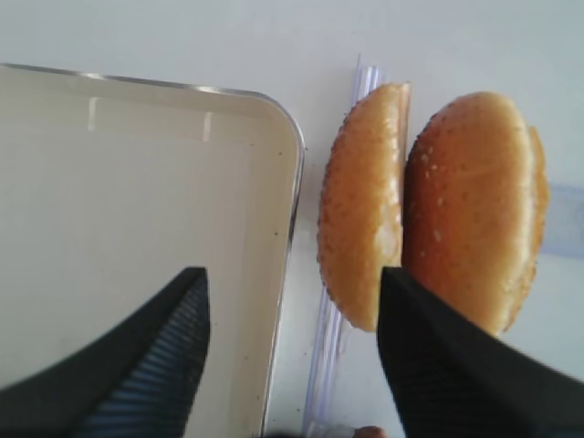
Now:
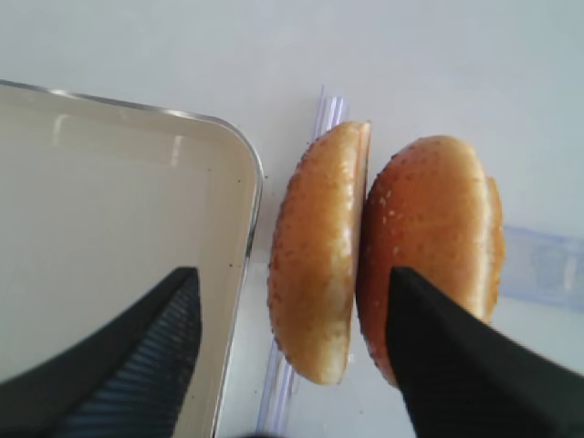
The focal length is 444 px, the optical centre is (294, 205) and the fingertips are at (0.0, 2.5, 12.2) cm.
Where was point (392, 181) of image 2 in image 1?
[433, 137]
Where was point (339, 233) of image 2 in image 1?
[386, 183]
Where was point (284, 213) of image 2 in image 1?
[330, 172]
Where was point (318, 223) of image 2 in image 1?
[365, 175]
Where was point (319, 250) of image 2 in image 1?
[367, 200]
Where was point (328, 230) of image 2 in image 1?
[375, 181]
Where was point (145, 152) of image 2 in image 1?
[186, 130]
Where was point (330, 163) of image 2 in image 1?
[374, 120]
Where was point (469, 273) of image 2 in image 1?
[514, 215]
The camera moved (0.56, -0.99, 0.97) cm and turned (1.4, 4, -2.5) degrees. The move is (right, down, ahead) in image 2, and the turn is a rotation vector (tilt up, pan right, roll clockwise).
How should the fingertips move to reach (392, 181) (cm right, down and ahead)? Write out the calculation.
In image 1: (433, 137)
Lens distortion: small
With the camera's turn undone = (433, 137) rotated by (-1.4, -4, 2.5) degrees = (402, 155)
Parallax in y = 155 - 181 = -26 px
Pixels from centre = 155 - 205 = -50 px
Depth = (focal length * move down - pixels from centre * move ahead) / parallax = (444 * (-0.99) - (-50) * 0.97) / (-26) = (-439.56 - (-48.5)) / (-26) = -391.06 / (-26) = 15.0 cm
Right of the camera = (x - centre x) * depth / focal length = (392 - 294) * 15.0 / 444 = 3.3 cm
Down from the camera = (y - centre y) * depth / focal length = (181 - 205) * 15.0 / 444 = -0.8 cm
Offset = (right, down, depth) - fingertips = (3.3, -0.8, 15.0) - (0.0, 2.5, 12.2) = (3.3, -3.3, 2.8) cm
Would closing now pinch that exact spot? no
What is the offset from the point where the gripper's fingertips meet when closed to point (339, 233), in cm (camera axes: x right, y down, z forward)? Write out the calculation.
In image 1: (386, 183)
Lens distortion: small
With the camera's turn undone = (386, 183) rotated by (-1.4, -4, 2.5) degrees = (355, 197)
Parallax in y = 197 - 233 = -36 px
Pixels from centre = 197 - 205 = -8 px
Depth = (focal length * move down - pixels from centre * move ahead) / parallax = (444 * (-0.99) - (-8) * 0.97) / (-36) = (-439.56 - (-7.76)) / (-36) = -431.8 / (-36) = 12.0 cm
Right of the camera = (x - centre x) * depth / focal length = (339 - 294) * 12.0 / 444 = 1.2 cm
Down from the camera = (y - centre y) * depth / focal length = (233 - 205) * 12.0 / 444 = 0.8 cm
Offset = (right, down, depth) - fingertips = (1.2, 0.8, 12.0) - (0.0, 2.5, 12.2) = (1.2, -1.7, -0.2) cm
Would closing now pinch that exact spot? maybe
